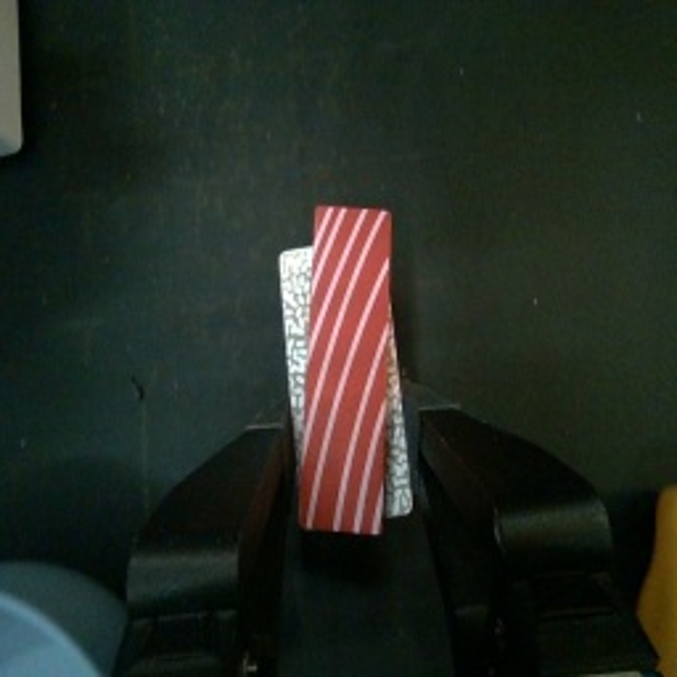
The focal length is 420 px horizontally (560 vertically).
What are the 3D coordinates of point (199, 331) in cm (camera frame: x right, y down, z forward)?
(-5.7, -0.3, 16.7)

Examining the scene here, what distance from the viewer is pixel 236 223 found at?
169 millimetres

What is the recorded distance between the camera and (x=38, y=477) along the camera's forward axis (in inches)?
6.49

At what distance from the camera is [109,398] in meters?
0.166

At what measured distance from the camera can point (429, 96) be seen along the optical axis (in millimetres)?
169

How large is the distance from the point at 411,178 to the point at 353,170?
0.024 meters

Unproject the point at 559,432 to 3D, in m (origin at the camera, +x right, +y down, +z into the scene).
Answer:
(0.085, 0.026, 0.159)

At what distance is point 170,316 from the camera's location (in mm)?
168

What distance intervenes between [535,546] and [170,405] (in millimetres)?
139

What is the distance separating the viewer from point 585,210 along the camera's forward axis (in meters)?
0.165

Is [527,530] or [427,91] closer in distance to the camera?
[527,530]

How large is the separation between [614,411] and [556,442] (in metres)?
0.025

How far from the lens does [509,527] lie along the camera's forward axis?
72mm

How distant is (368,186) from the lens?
16.8 centimetres

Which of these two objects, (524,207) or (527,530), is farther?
(524,207)

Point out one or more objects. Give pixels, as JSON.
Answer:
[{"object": "salmon sushi", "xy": [353, 371]}]

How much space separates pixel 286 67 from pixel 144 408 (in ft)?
0.395

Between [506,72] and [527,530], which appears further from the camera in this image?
[506,72]
